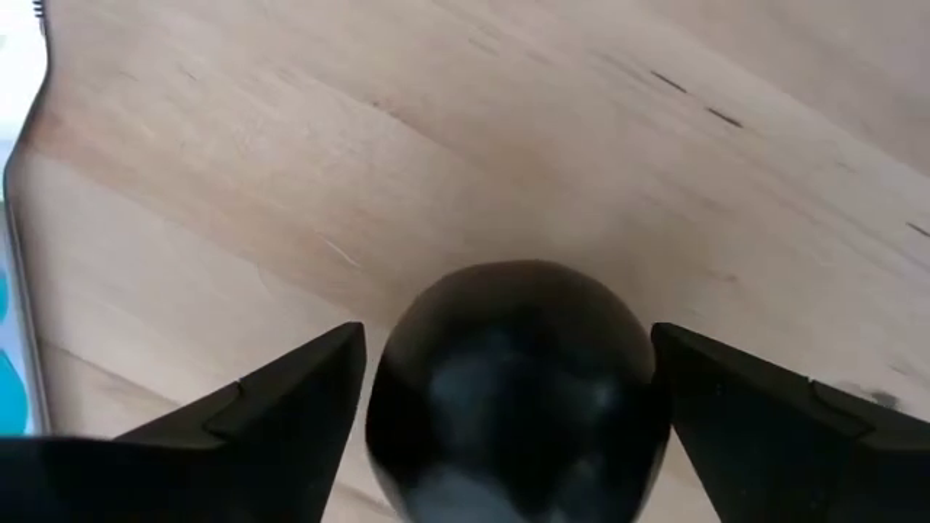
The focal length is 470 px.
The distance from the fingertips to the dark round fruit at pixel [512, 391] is 3 centimeters.
